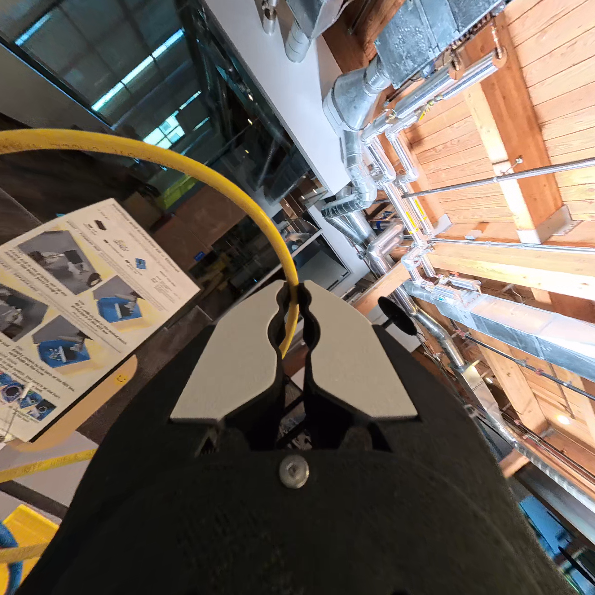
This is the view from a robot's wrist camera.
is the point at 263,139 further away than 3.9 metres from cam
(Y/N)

Y.

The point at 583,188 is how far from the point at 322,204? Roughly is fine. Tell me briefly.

Close to 2.9 metres.

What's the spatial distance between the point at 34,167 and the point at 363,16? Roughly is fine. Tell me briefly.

About 3.9 metres apart.

